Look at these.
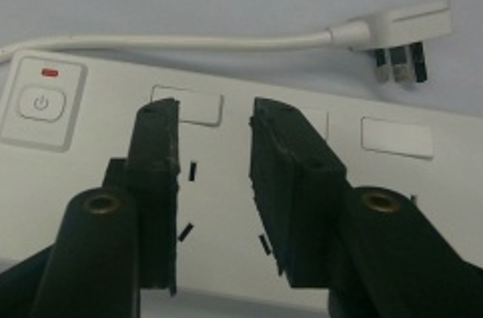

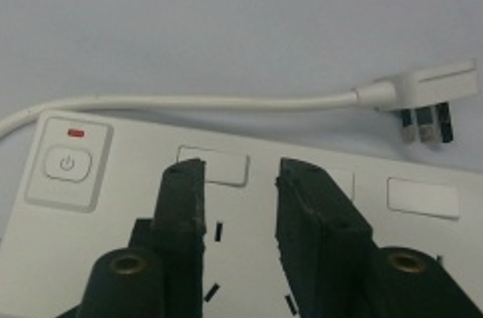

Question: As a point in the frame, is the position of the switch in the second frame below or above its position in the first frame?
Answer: below

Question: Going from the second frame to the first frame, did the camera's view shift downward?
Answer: yes

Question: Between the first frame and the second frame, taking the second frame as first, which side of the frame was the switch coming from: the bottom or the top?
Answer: the bottom

